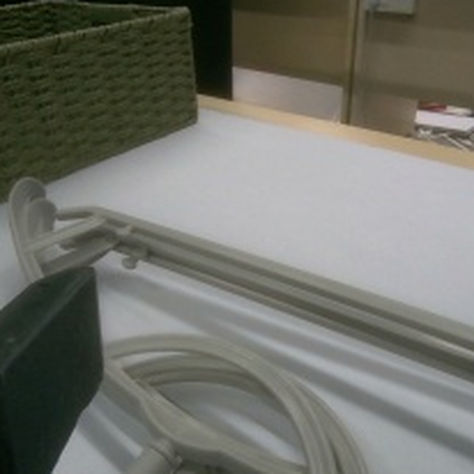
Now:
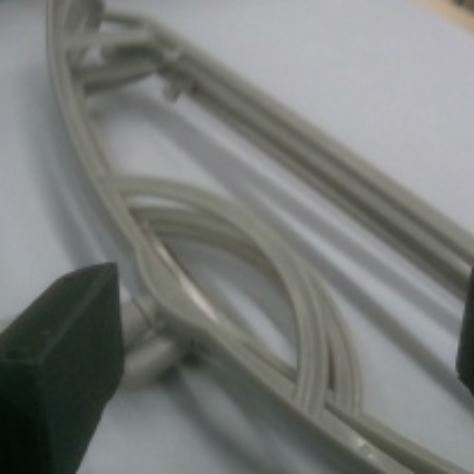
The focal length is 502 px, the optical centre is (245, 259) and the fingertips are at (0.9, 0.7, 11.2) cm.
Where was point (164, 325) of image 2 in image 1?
[182, 459]
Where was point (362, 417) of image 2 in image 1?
out of view
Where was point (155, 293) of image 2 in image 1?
[167, 433]
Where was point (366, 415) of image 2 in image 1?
out of view
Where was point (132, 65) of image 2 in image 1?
[90, 248]
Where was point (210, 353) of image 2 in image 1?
out of view
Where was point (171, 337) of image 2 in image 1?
[190, 468]
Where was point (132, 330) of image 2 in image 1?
out of view
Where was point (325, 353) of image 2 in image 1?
[327, 445]
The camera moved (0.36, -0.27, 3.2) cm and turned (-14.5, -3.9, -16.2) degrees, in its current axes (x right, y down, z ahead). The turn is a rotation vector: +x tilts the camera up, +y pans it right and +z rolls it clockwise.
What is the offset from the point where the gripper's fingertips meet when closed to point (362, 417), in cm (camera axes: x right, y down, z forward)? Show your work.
In image 1: out of view, so can't triangulate
Depth ≈ 16.6 cm
Right of the camera = (x − centre x) × depth / focal length = (362 − 245) × 16.6 / 502 = 3.9 cm
Down from the camera = (y − centre y) × depth / focal length = (417 − 259) × 16.6 / 502 = 5.2 cm
Offset = (right, down, depth) − fingertips = (3.9, 5.2, 16.6) − (0.9, 0.7, 11.2) = (3.0, 4.5, 5.4) cm
Between the fingers? no
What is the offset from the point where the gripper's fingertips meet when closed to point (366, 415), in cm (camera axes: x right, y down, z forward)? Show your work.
In image 1: out of view, so can't triangulate
Depth ≈ 16.7 cm
Right of the camera = (x − centre x) × depth / focal length = (366 − 245) × 16.7 / 502 = 4.0 cm
Down from the camera = (y − centre y) × depth / focal length = (415 − 259) × 16.7 / 502 = 5.2 cm
Offset = (right, down, depth) − fingertips = (4.0, 5.2, 16.7) − (0.9, 0.7, 11.2) = (3.1, 4.5, 5.5) cm
Between the fingers? no
